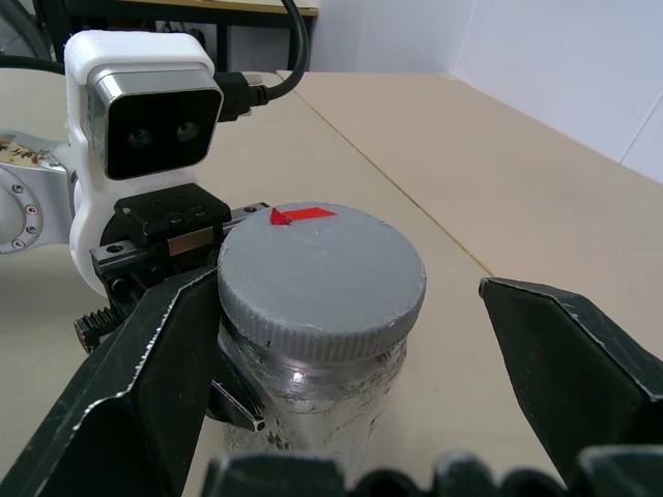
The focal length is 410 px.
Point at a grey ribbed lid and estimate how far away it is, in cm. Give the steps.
Location: (323, 289)
Edges: (219, 282), (425, 282)
Size in the image = 425 - 219 = 206 px
True size ≈ 4.3 cm
Distance from the camera = focal length · true size / size in the image = 410 · 4.3 / 206 = 8.6 cm
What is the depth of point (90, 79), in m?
0.126
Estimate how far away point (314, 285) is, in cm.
8.5
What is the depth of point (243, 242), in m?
0.095
